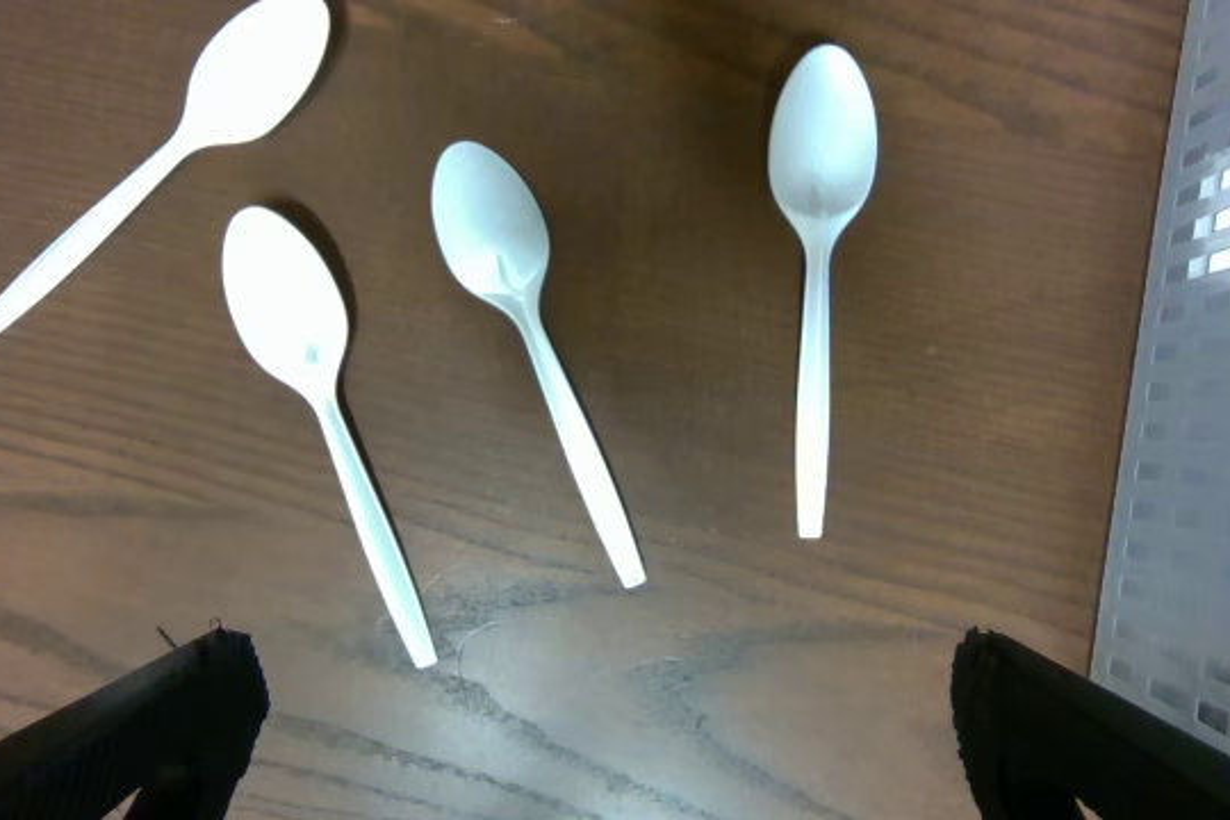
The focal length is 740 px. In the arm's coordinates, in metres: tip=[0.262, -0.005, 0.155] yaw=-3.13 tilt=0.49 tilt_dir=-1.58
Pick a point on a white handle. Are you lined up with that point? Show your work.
White handle: at (367, 511)
Spot straight below the gripper: (587, 522)
Error right in the picture ≈ -0.077 m
Error up in the picture ≈ 0.003 m
Picture right, in the arm's axes = (cos(yaw), sin(yaw)) = (cos(-3.13), sin(-3.13)) = (-1.000, -0.012)
Picture up, in the arm's axes = (-sin(yaw), cos(yaw)) = (0.012, -1.000)
Move = error right × picture right + error up × picture up = -0.077 × (-1.000, -0.012) + 0.003 × (0.012, -1.000) = (0.077, -0.002) m
Target = tip + move = (0.262, -0.005) + (0.077, -0.002) = (0.339, -0.007) m
Length of the move = √(0.077² + (-0.002)²) = 0.077 m
Lined up (within 0.02 m)? 0.077 ≥ 0.02, so no
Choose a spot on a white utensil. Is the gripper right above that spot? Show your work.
White utensil: at (260, 58)
Spot straight below the gripper: (587, 522)
Error right in the picture ≈ -0.115 m
Error up in the picture ≈ 0.159 m
Picture right, in the arm's axes = (cos(yaw), sin(yaw)) = (cos(-3.13), sin(-3.13)) = (-1.000, -0.012)
Picture up, in the arm's axes = (-sin(yaw), cos(yaw)) = (0.012, -1.000)
Move = error right × picture right + error up × picture up = -0.115 × (-1.000, -0.012) + 0.159 × (0.012, -1.000) = (0.117, -0.158) m
Target = tip + move = (0.262, -0.005) + (0.117, -0.158) = (0.379, -0.163) m
Length of the move = √(0.117² + (-0.158)²) = 0.197 m
Lined up (within 0.02 m)? 0.197 ≥ 0.02, so no
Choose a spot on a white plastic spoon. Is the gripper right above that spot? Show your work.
White plastic spoon: at (823, 133)
Spot straight below the gripper: (587, 522)
Error right in the picture ≈ 0.080 m
Error up in the picture ≈ 0.135 m
Picture right, in the arm's axes = (cos(yaw), sin(yaw)) = (cos(-3.13), sin(-3.13)) = (-1.000, -0.012)
Picture up, in the arm's axes = (-sin(yaw), cos(yaw)) = (0.012, -1.000)
Move = error right × picture right + error up × picture up = 0.080 × (-1.000, -0.012) + 0.135 × (0.012, -1.000) = (-0.078, -0.136) m
Target = tip + move = (0.262, -0.005) + (-0.078, -0.136) = (0.184, -0.141) m
Length of the move = √((-0.078)² + (-0.136)²) = 0.157 m
Lined up (within 0.02 m)? 0.157 ≥ 0.02, so no
